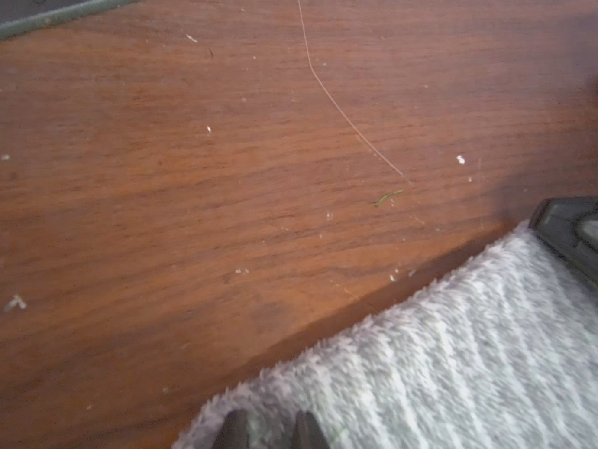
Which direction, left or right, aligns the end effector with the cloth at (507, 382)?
right
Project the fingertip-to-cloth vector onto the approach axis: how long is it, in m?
0.02
